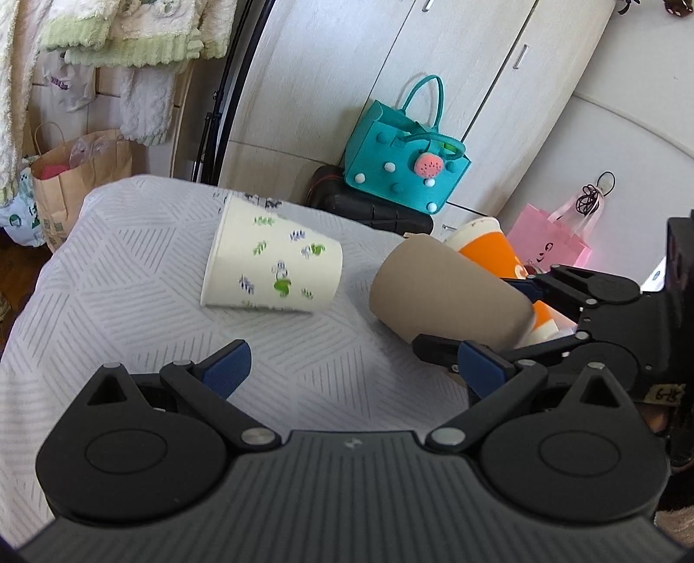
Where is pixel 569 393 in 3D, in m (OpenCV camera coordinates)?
(0.059, 0.035, 0.068)

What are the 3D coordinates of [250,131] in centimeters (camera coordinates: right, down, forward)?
(-27.3, -37.0, 80.6)

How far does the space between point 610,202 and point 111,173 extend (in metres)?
1.44

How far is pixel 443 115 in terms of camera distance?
878 millimetres

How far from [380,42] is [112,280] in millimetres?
833

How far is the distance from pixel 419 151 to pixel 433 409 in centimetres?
66.6

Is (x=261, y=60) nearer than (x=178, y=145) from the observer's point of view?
Yes

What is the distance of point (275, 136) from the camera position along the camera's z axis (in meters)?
0.83

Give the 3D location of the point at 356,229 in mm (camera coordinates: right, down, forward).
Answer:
(7, -39, 338)

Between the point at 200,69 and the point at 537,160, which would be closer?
the point at 200,69

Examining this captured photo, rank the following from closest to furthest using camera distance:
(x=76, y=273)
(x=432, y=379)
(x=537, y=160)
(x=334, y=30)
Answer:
(x=76, y=273)
(x=432, y=379)
(x=334, y=30)
(x=537, y=160)

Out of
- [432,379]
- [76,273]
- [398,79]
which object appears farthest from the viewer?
[398,79]

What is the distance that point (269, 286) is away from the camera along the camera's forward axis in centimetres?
18.1

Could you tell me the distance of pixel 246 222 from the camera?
6.85 inches

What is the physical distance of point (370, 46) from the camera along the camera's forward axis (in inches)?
27.75

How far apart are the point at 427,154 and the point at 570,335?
65.8cm

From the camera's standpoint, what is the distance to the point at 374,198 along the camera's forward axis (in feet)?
2.71

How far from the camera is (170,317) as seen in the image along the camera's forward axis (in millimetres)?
175

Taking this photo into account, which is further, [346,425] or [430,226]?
[430,226]

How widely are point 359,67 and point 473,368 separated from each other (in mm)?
844

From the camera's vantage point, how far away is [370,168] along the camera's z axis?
0.77m

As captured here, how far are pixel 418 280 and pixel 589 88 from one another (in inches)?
48.64

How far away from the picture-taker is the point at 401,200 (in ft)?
2.76
